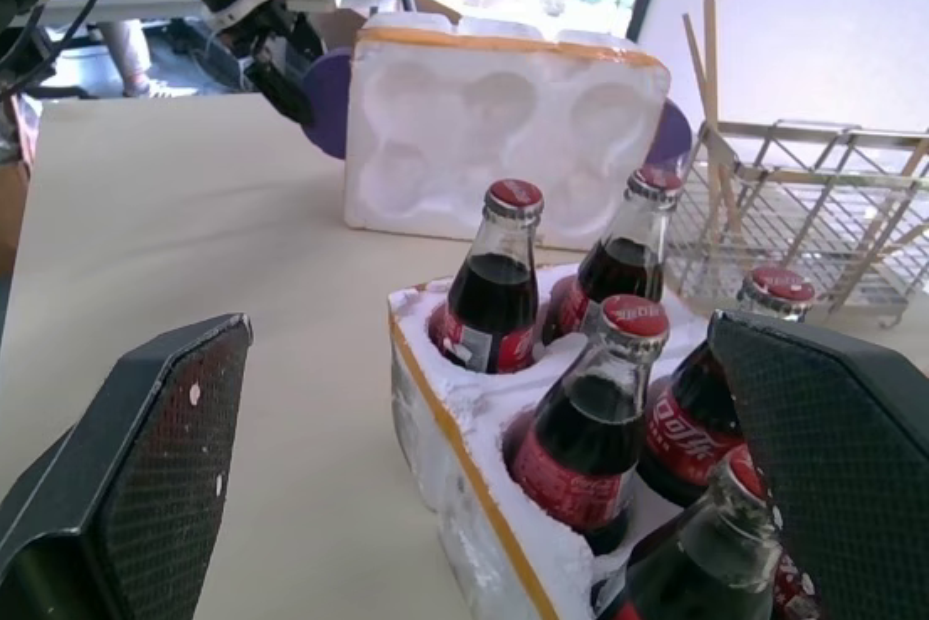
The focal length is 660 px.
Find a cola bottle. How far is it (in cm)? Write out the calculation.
Pixel: (577, 457)
Edge pixels: (536, 408), (644, 431)
Span in the image = √((644 − 536)² + (431 − 408)²) = 110 px
True span ≈ 4.4 cm
Depth = focal length × true span / span in the image = 660 × 4.4 / 110 = 26.4 cm
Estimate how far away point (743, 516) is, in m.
0.195
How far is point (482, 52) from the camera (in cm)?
50.4
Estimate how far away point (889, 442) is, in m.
0.065
